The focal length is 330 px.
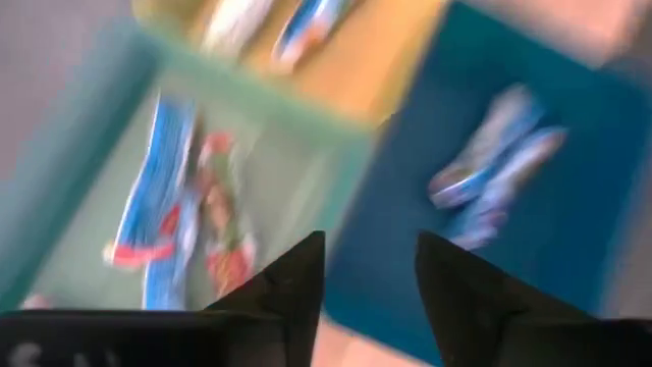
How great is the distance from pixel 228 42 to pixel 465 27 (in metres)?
0.194

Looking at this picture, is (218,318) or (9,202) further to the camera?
(9,202)

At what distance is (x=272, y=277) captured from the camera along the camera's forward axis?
7.1 cm

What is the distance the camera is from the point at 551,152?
28.8 cm

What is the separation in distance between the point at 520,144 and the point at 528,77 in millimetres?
70

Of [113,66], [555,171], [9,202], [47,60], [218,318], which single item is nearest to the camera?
[218,318]

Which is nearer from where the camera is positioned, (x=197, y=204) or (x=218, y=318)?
(x=218, y=318)

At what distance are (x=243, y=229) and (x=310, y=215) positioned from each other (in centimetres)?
5.1

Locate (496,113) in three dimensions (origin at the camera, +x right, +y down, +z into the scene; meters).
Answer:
(0.142, -0.062, 0.278)

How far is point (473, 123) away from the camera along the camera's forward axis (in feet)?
0.920

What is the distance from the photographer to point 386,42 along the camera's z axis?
0.273m

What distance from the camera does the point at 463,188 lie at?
25.8 cm

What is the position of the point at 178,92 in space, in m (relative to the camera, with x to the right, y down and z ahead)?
(-0.113, -0.071, 0.247)

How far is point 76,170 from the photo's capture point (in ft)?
0.737

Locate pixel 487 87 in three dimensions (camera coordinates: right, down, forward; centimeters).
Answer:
(13.9, -8.7, 28.6)

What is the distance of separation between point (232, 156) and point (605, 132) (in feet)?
1.061

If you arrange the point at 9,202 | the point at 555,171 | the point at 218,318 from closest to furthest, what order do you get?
the point at 218,318, the point at 9,202, the point at 555,171

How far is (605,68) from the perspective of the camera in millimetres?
261

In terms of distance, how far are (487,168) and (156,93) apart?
262 mm

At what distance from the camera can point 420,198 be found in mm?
268

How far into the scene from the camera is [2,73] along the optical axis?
0.796 feet

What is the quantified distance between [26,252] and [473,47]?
14.67 inches

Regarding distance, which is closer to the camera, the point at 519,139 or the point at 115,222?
the point at 115,222
